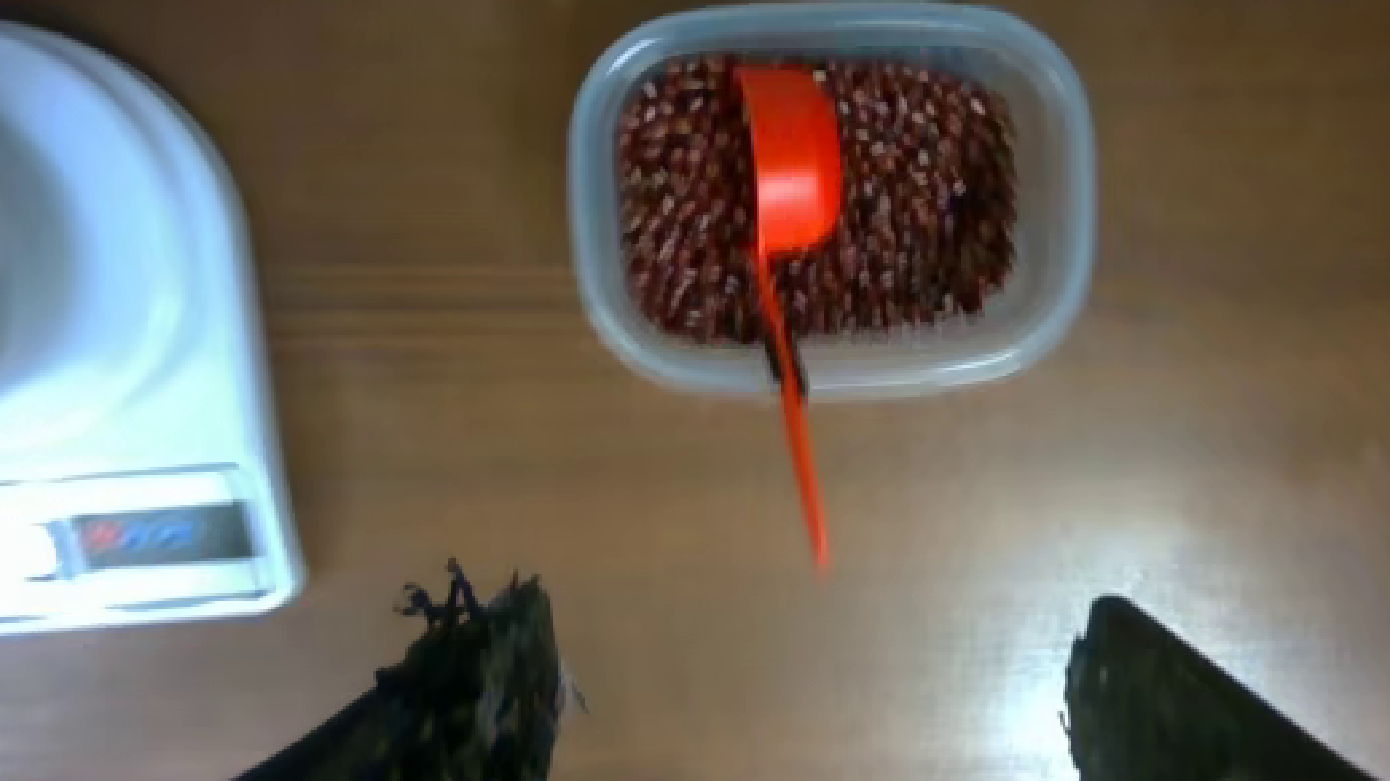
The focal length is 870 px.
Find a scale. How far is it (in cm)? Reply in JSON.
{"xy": [132, 505], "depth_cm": 32.3}
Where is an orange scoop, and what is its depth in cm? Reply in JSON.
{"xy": [795, 132], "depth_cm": 26.2}
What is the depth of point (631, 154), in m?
0.275
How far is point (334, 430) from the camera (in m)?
0.343
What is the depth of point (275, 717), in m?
0.356
